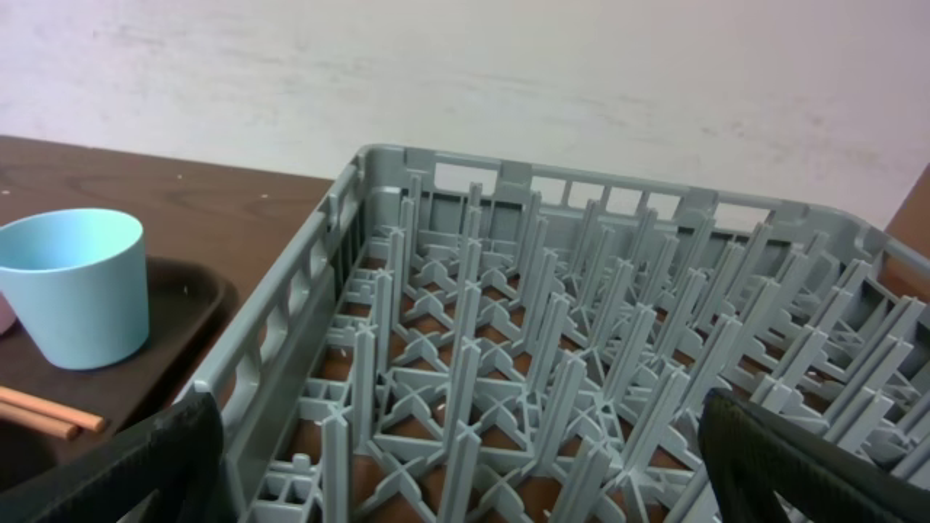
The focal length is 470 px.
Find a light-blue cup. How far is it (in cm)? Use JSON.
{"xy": [73, 252], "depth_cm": 30.3}
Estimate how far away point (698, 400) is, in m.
0.314
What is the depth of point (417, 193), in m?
0.458
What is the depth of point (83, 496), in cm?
6.1
